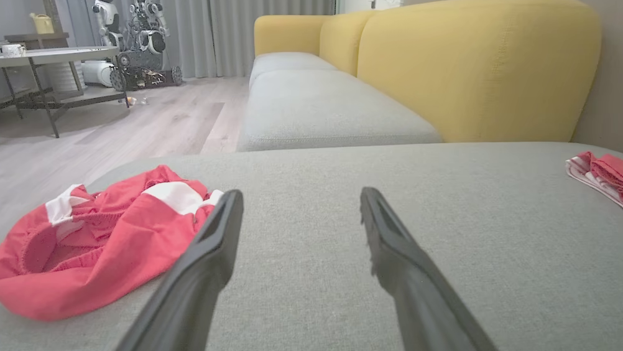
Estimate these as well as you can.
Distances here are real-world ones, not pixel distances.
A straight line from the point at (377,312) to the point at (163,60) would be 154.8 inches long.
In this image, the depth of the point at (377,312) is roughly 10.7 inches.
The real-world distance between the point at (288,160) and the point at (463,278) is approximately 12.6 inches.
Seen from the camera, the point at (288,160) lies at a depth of 20.8 inches.
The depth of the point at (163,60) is 135.8 inches.
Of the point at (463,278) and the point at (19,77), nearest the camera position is the point at (463,278).
